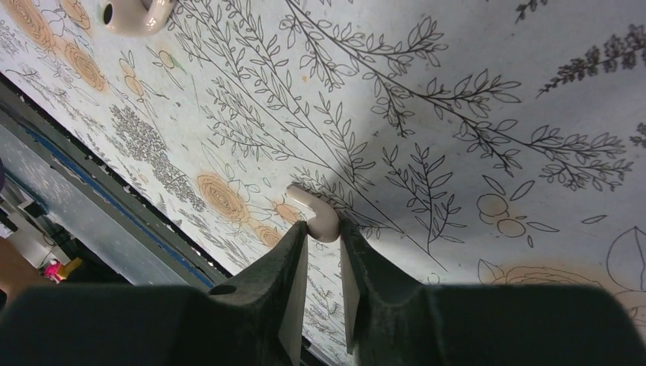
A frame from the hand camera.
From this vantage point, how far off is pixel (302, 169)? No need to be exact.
About 6 inches.

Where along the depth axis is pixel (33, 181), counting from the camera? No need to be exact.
About 20 inches.

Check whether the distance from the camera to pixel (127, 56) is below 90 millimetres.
No.

